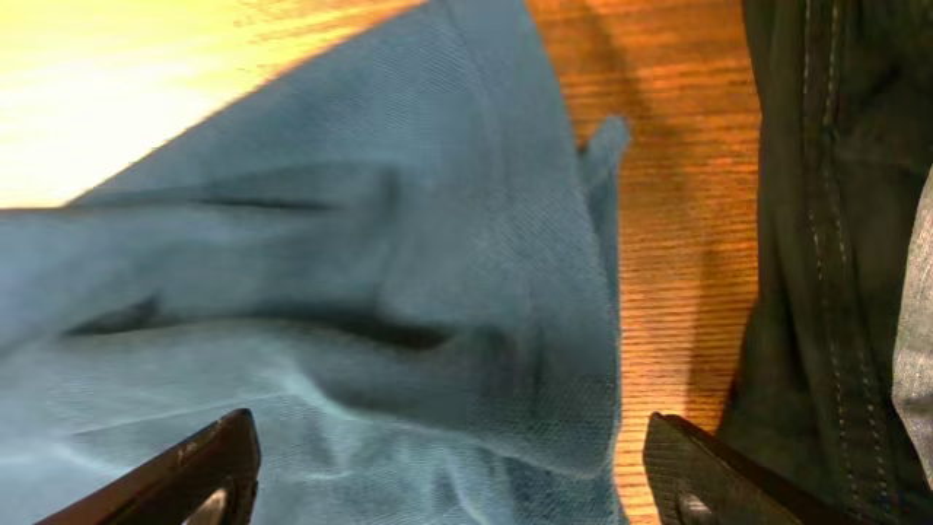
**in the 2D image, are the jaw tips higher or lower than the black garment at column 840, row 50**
lower

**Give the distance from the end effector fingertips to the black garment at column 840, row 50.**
0.129m

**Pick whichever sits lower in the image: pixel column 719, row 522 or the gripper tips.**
pixel column 719, row 522

